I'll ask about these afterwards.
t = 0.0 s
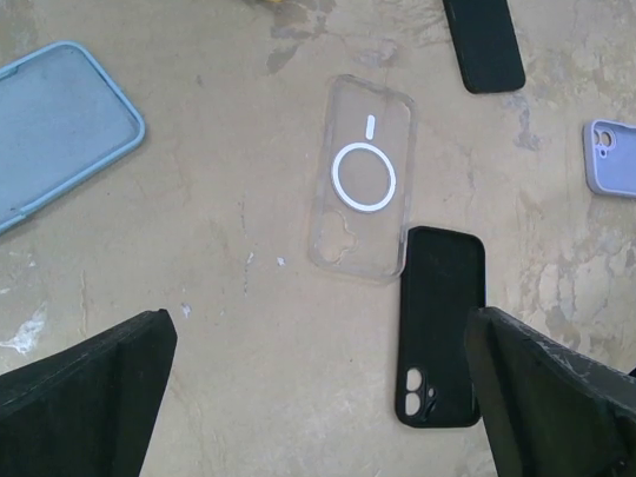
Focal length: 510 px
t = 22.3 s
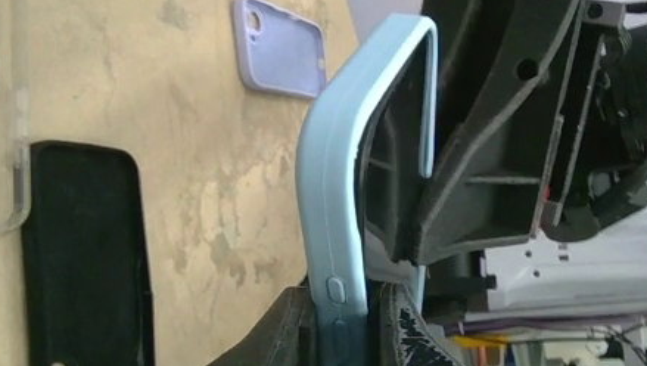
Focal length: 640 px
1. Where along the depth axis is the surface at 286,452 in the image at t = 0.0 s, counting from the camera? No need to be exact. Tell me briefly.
337 mm, roughly.
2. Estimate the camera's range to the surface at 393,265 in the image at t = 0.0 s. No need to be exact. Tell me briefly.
Depth: 388 mm.
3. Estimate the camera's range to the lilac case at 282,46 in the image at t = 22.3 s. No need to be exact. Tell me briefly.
Estimated at 582 mm.
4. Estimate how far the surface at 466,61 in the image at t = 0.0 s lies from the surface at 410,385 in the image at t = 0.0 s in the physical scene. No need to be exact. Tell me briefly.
Straight line: 283 mm.
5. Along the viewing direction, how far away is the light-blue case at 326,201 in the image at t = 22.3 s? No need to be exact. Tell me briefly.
About 116 mm from the camera.
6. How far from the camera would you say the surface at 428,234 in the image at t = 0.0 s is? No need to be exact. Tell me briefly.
The camera is 400 mm from the surface at 428,234 in the image at t = 0.0 s.
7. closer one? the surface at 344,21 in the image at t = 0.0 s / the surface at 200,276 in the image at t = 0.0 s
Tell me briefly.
That would be the surface at 200,276 in the image at t = 0.0 s.
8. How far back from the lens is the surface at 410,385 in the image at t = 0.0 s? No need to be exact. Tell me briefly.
The depth is 378 mm.
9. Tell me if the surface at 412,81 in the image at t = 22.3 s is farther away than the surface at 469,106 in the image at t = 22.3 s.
No.
